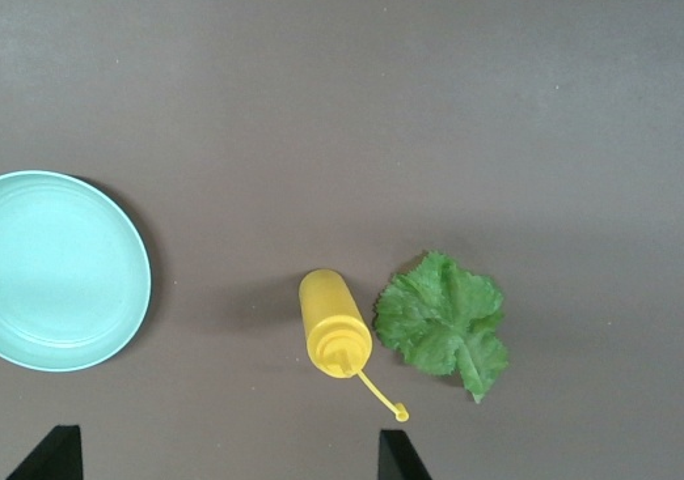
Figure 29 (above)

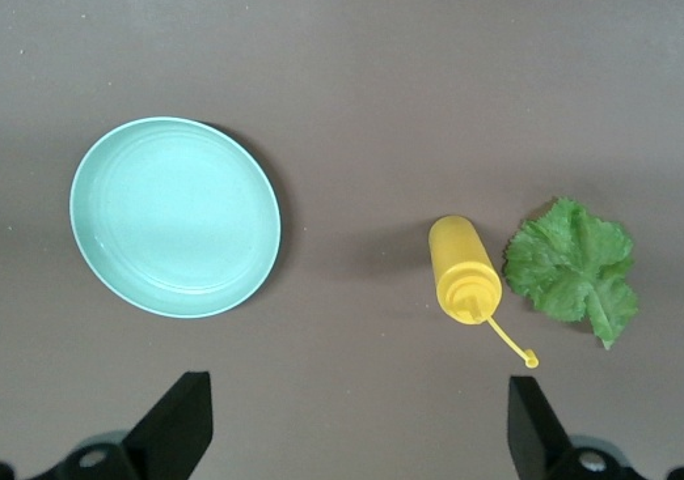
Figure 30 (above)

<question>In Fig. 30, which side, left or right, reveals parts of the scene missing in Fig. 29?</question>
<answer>left</answer>
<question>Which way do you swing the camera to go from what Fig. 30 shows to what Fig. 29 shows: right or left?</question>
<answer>right</answer>
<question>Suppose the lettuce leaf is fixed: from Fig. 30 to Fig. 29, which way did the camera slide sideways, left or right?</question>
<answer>right</answer>
